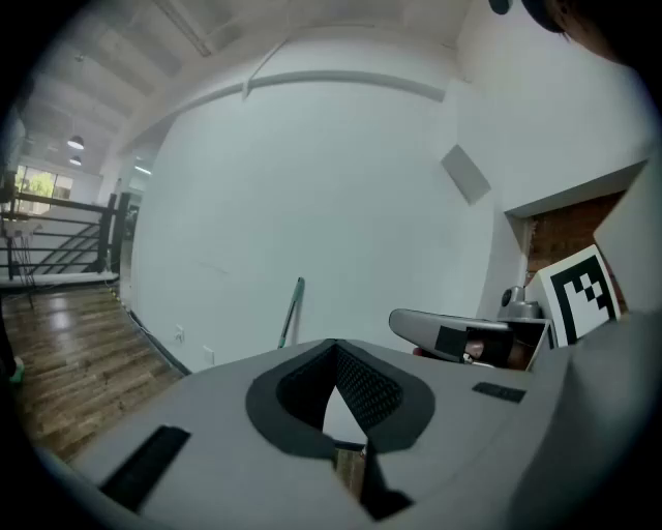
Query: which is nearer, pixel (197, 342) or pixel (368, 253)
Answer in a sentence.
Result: The closer one is pixel (368, 253).
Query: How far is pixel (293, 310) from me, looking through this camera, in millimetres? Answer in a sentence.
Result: It's 576 millimeters away.
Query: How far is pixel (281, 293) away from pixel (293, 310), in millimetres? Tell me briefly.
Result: Approximately 93 millimeters.
